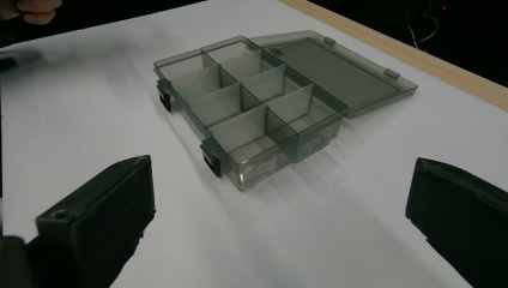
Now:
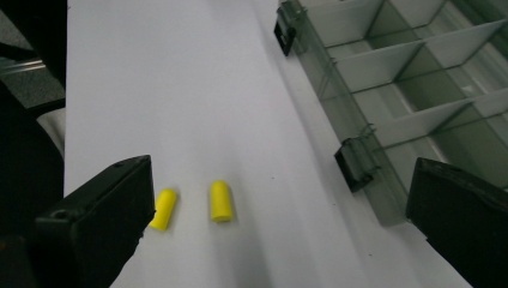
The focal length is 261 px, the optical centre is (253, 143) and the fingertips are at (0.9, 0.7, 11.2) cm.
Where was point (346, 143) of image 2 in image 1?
[201, 145]
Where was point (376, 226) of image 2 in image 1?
[237, 193]
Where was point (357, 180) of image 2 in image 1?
[212, 165]
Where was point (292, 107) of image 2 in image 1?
[177, 141]
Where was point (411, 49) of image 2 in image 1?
[238, 90]
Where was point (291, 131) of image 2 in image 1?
[177, 154]
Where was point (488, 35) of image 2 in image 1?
[283, 73]
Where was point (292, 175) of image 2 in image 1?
[179, 179]
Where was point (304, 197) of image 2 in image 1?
[188, 189]
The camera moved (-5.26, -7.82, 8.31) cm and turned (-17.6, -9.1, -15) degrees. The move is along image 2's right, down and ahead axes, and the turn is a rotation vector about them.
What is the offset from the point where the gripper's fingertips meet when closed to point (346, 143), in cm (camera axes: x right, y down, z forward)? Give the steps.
In image 1: (201, 145)
Lens distortion: small
Without the rotation = (201, 145) rotated by (17.6, 9.1, 15) degrees = (253, 55)
Parallax in x = 253 - 346 = -93 px
Pixels from centre = 253 - 253 = 0 px
Depth = (focal length * move right - pixels from centre * move ahead) / parallax = (261 * (-5.26) - 0 * 8.31) / (-93) = (-1372.86 - 0) / (-93) = -1372.86 / (-93) = 14.8 cm
Right of the camera = (x - centre x) * depth / focal length = (346 - 253) * 14.8 / 261 = 5.3 cm
Down from the camera = (y - centre y) * depth / focal length = (143 - 143) * 14.8 / 261 = 0.0 cm
Offset = (right, down, depth) - fingertips = (5.3, 0.0, 14.8) - (0.9, 0.7, 11.2) = (4.4, -0.7, 3.6) cm
Between the fingers? no
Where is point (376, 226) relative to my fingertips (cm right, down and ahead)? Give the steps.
In image 1: (237, 193)
Lens distortion: small
Without the rotation = (237, 193) rotated by (17.6, 9.1, 15) degrees = (277, 112)
Parallax in y = 112 - 226 = -114 px
Pixels from centre = 112 - 143 = -31 px
Depth = (focal length * move down - pixels from centre * move ahead) / parallax = (261 * (-7.82) - (-31) * 8.31) / (-114) = (-2041.02 - (-257.61)) / (-114) = -1783.41 / (-114) = 15.6 cm
Right of the camera = (x - centre x) * depth / focal length = (376 - 253) * 15.6 / 261 = 7.4 cm
Down from the camera = (y - centre y) * depth / focal length = (226 - 143) * 15.6 / 261 = 5.0 cm
Offset = (right, down, depth) - fingertips = (7.4, 5.0, 15.6) - (0.9, 0.7, 11.2) = (6.5, 4.3, 4.4) cm
Between the fingers? no
